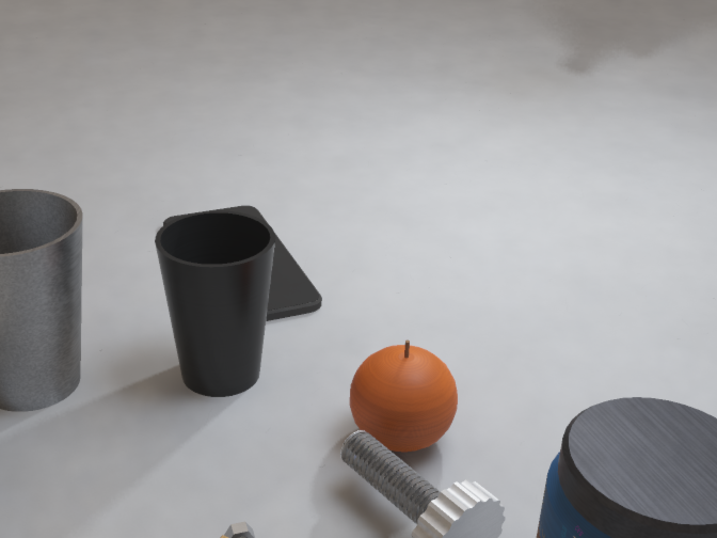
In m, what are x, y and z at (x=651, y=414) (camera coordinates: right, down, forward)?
(0.109, 0.054, 0.364)

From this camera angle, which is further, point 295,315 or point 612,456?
point 295,315

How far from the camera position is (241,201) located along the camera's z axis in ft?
2.673

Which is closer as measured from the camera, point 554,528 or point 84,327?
point 554,528

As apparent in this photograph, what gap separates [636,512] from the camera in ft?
1.048

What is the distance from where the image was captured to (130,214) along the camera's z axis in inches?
30.99

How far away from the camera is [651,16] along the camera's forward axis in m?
1.364

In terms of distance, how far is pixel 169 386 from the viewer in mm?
591

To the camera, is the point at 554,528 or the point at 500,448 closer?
the point at 554,528

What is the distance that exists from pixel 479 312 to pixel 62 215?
0.938 feet

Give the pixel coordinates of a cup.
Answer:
(15, 291)

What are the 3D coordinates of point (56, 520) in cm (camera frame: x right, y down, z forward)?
(-15.3, 12.7, 49.1)

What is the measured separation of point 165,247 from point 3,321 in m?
0.098

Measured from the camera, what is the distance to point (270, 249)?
21.58 inches

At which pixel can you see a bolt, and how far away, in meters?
(419, 497), 0.471 meters

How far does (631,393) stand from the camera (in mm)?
603

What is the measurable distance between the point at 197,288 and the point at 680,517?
29.9cm

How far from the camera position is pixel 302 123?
38.24 inches

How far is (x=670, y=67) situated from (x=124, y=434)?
33.96 inches
